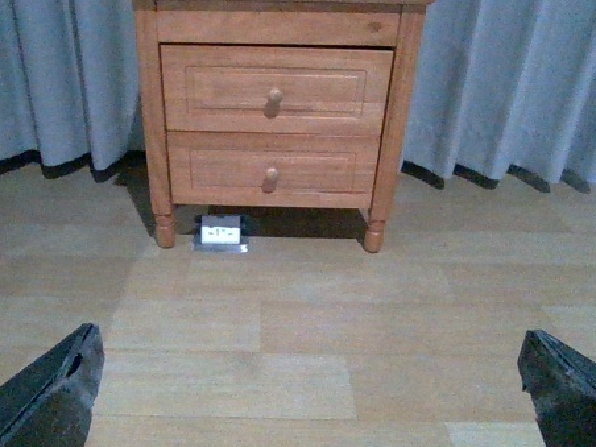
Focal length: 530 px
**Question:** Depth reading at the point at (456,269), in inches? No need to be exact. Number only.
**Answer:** 42

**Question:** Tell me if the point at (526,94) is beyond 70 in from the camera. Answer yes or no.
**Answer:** no

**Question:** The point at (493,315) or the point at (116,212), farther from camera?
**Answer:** point at (116,212)

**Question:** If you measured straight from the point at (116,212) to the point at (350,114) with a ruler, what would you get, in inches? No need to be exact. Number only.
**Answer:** 23

